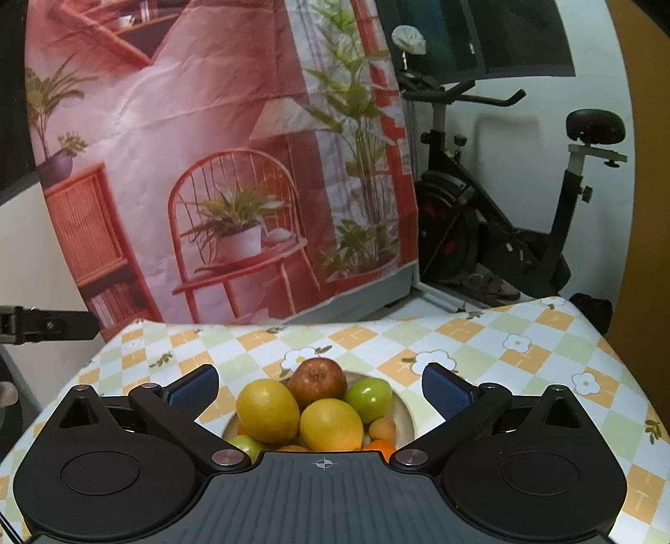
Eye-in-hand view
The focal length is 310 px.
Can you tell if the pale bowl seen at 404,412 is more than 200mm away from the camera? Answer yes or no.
Yes

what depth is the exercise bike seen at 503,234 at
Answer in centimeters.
84.5cm

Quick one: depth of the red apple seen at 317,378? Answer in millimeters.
303mm

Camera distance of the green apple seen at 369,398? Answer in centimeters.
28.3cm

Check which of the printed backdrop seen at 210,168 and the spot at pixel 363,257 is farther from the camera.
The spot at pixel 363,257

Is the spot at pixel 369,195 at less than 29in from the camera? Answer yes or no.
No

